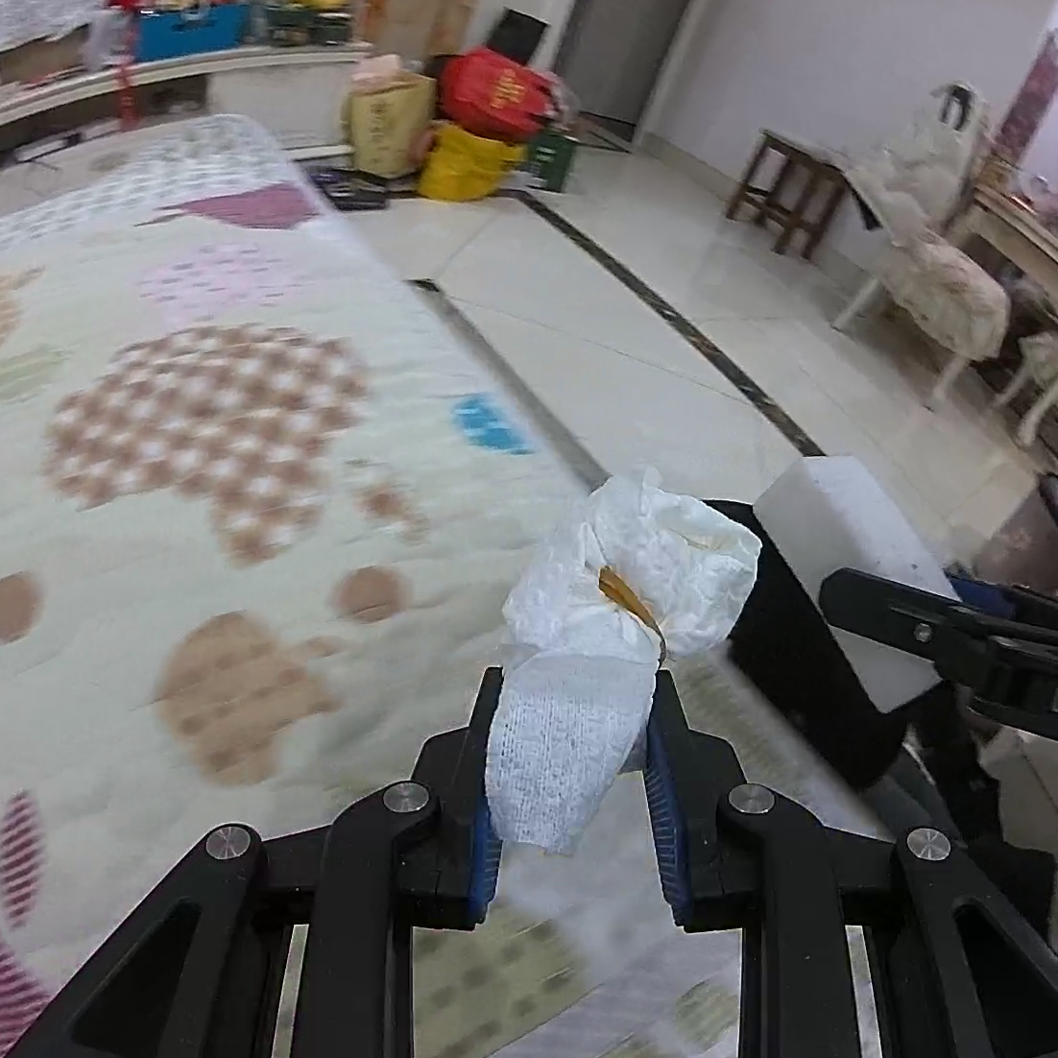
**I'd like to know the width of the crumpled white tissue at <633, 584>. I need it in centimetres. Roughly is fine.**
3 centimetres

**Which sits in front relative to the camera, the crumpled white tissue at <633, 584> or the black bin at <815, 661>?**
The crumpled white tissue

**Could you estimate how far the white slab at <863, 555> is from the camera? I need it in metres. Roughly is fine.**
0.17 metres

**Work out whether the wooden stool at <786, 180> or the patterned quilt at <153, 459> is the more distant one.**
The wooden stool

